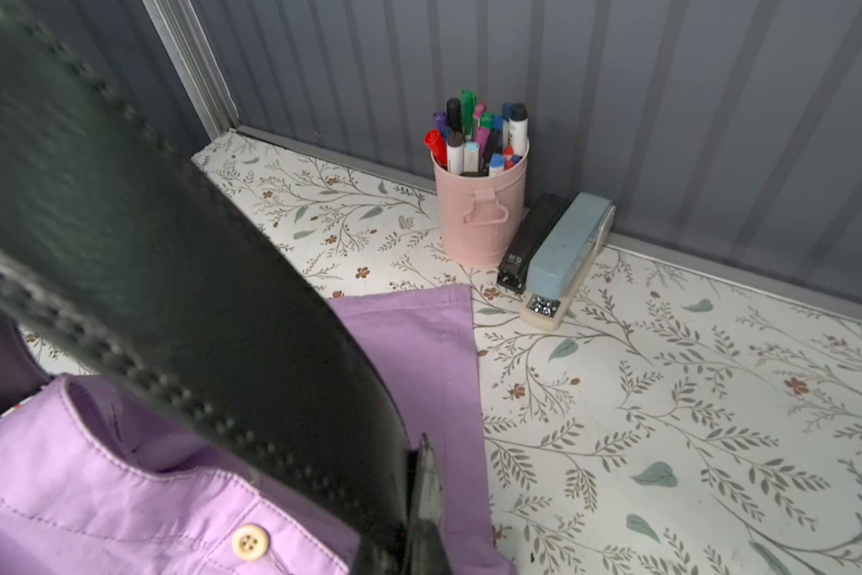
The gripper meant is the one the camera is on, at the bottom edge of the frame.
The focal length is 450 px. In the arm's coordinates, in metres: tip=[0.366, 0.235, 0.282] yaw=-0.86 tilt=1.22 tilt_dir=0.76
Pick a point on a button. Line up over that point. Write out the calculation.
Button: at (247, 539)
Going straight down, the gripper lands at: (409, 547)
Offset right in the picture ≈ -0.084 m
Offset up in the picture ≈ 0.033 m
Picture right, in the arm's axes = (cos(yaw), sin(yaw)) = (cos(-0.86), sin(-0.86)) = (0.652, -0.758)
Picture up, in the arm's axes = (-sin(yaw), cos(yaw)) = (0.758, 0.652)
Move = offset right × picture right + offset up × picture up = -0.084 × (0.652, -0.758) + 0.033 × (0.758, 0.652) = (-0.030, 0.085) m
Goal = tip + move = (0.366, 0.235) + (-0.030, 0.085) = (0.336, 0.320) m
Length of the move = √((-0.030)² + 0.085²) = 0.090 m
Lined up to begin with (within 0.02 m)? 0.090 ≥ 0.02, so no
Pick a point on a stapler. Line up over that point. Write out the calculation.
Stapler: at (563, 260)
Going straight down, the gripper lands at: (409, 547)
Offset right in the picture ≈ 0.115 m
Offset up in the picture ≈ 0.268 m
Picture right, in the arm's axes = (cos(yaw), sin(yaw)) = (cos(-0.86), sin(-0.86)) = (0.652, -0.758)
Picture up, in the arm's axes = (-sin(yaw), cos(yaw)) = (0.758, 0.652)
Move = offset right × picture right + offset up × picture up = 0.115 × (0.652, -0.758) + 0.268 × (0.758, 0.652) = (0.278, 0.088) m
Goal = tip + move = (0.366, 0.235) + (0.278, 0.088) = (0.644, 0.323) m
Length of the move = √(0.278² + 0.088²) = 0.292 m
Lined up to begin with (within 0.02 m)? 0.292 ≥ 0.02, so no
